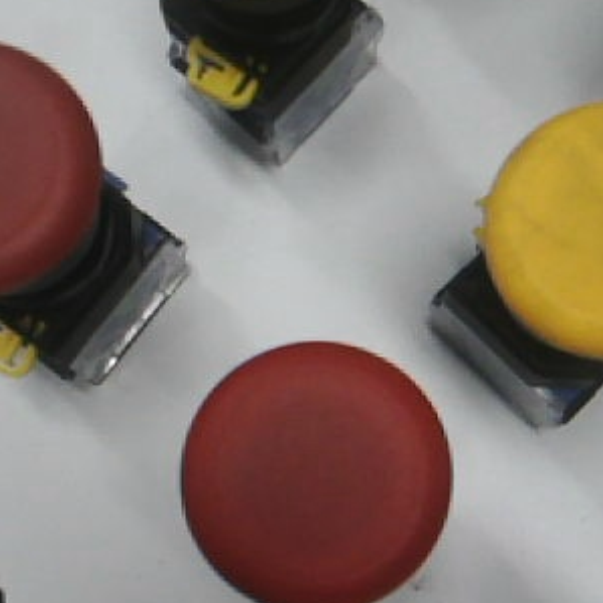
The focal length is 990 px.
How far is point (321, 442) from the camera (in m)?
0.137
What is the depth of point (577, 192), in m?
0.143
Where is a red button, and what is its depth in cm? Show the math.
Position in the image: (317, 452)
Edge pixels: (182, 478), (450, 478)
Apparent span = 450 - 182 = 268 px
Real span ≈ 3.7 cm
Distance = focal length × real span / apparent span = 990 × 3.7 / 268 = 13.7 cm
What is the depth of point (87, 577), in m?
0.208
